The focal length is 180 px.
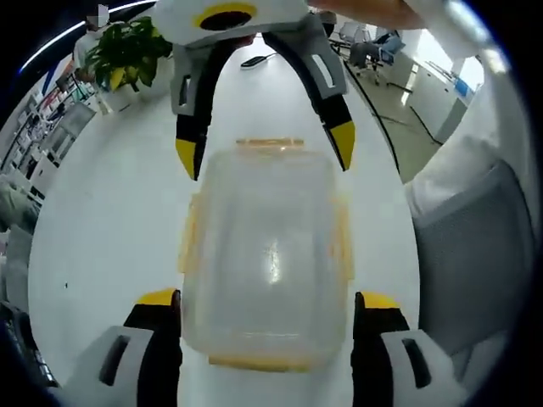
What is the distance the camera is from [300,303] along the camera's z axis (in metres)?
0.154

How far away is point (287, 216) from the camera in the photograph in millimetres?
197

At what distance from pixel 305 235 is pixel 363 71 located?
3.458 m

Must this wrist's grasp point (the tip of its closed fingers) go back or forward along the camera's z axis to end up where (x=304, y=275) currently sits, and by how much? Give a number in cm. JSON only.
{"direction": "forward", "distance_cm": 4.3}

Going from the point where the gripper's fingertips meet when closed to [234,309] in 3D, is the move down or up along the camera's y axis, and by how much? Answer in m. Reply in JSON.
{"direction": "down", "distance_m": 0.046}

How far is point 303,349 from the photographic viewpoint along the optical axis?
5.16 inches

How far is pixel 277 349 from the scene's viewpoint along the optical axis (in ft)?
0.435

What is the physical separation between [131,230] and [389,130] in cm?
213.5

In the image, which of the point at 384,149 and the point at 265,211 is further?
the point at 384,149

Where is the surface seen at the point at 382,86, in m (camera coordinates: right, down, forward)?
(1.839, -2.020, 1.978)

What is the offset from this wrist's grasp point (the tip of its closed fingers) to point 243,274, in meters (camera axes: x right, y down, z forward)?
(-0.024, 0.014, 0.046)

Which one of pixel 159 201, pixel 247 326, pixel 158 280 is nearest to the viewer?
pixel 247 326

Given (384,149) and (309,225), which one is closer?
(309,225)

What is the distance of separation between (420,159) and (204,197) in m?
1.968

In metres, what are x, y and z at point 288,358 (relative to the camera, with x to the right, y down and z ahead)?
(0.018, 0.143, 0.129)

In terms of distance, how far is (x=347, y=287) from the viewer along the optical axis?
0.520ft

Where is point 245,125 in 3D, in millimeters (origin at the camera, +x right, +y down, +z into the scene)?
(-41, -142, 275)

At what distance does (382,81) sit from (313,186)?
350.5cm

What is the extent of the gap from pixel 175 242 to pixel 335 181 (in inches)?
8.30

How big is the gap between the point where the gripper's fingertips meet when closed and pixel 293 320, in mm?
63

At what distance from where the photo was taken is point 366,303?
0.088 meters

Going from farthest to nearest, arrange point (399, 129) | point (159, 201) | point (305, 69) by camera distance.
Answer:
1. point (399, 129)
2. point (159, 201)
3. point (305, 69)

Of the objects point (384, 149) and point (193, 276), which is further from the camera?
point (384, 149)

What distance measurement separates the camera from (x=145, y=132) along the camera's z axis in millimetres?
306

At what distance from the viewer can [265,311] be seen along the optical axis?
0.152 m

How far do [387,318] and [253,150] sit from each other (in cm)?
24.4

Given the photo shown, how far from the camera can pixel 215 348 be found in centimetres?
13.4
